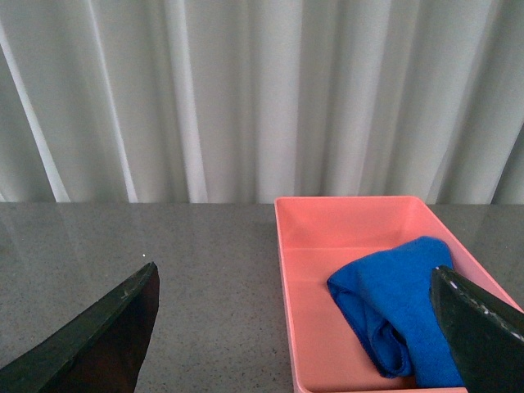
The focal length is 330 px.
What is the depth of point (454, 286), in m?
0.09
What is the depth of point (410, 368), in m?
0.34
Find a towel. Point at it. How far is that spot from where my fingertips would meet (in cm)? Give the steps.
Where the fingertips would meet: pixel (287, 273), depth: about 10.0 cm
Towel: pixel (379, 291), depth: about 39.5 cm
Ahead = object depth - fingertip depth = 39.5 - 10.0 = 29.5 cm
Right of the fingertips: about 13.5 cm
Down from the fingertips: about 8.8 cm
Straight-line distance = sqrt(ahead^2 + right^2 + down^2) = sqrt(29.5^2 + 13.5^2 + 8.8^2) = 33.6 cm
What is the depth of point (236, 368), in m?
0.38
